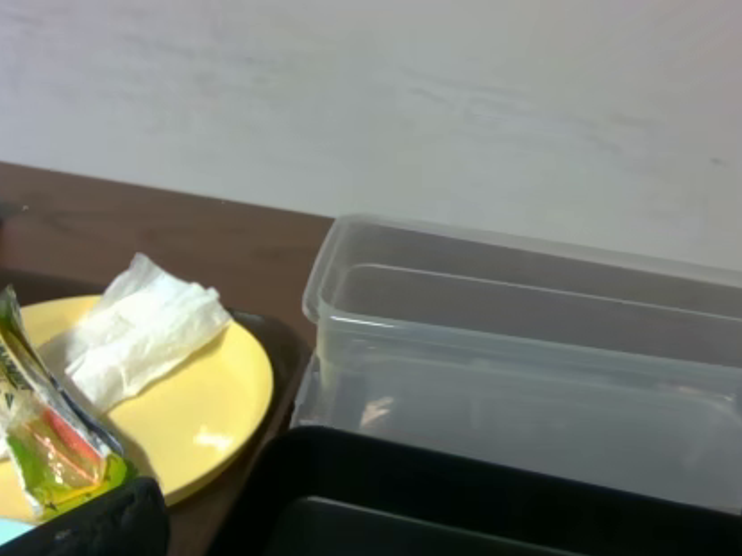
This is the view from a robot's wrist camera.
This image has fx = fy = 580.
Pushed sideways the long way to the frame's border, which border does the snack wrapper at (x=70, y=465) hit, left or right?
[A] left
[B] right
B
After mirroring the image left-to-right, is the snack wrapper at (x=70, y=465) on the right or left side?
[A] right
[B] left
A
